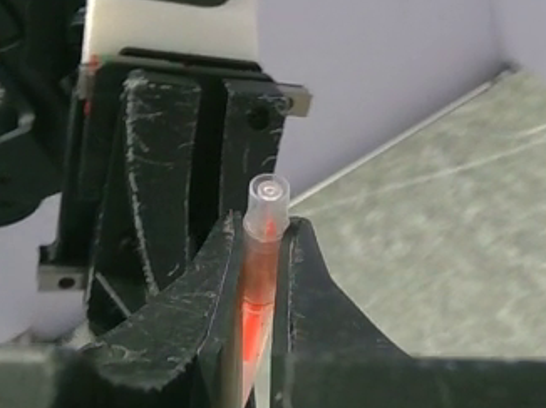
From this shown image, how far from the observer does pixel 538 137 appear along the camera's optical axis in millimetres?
724

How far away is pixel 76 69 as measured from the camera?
0.886 feet

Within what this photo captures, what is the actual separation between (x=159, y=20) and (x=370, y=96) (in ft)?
2.119

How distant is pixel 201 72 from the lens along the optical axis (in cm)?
20.5

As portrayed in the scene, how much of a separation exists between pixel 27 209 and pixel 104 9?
0.428ft

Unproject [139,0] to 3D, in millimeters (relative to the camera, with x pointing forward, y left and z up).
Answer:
(201, 41, 63)

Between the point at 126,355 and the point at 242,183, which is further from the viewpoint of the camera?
the point at 242,183

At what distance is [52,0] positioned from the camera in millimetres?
247

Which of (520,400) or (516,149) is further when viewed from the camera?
(516,149)

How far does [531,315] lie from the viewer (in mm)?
587

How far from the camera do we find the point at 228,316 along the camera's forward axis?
0.301ft

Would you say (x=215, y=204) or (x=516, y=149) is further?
(x=516, y=149)

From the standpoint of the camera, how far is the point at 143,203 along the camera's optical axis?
19.8cm

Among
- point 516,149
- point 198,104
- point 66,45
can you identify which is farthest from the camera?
point 516,149

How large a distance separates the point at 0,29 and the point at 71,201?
84 millimetres

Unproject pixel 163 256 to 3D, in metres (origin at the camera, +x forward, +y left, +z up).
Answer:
(0.200, 0.033, -0.015)

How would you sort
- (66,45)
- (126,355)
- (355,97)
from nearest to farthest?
(126,355) → (66,45) → (355,97)

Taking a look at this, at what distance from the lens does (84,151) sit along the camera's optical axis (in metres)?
0.208

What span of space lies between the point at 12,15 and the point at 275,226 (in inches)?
6.98

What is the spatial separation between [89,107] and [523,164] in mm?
603

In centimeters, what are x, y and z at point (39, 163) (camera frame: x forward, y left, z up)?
(28.0, 9.9, 1.8)

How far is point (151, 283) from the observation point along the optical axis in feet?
0.653

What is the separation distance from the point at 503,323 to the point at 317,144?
342mm
